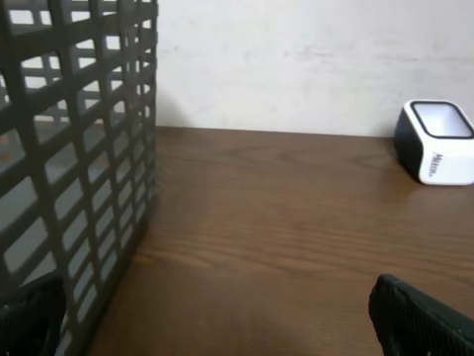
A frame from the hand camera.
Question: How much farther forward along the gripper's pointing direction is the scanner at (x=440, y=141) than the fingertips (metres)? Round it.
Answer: About 0.33 metres

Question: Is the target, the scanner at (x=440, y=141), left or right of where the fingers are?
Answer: Right

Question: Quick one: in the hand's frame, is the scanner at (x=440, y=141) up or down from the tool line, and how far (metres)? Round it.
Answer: Down: 0.07 metres

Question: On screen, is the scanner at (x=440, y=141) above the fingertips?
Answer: Yes

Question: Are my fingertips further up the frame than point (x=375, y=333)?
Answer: Yes

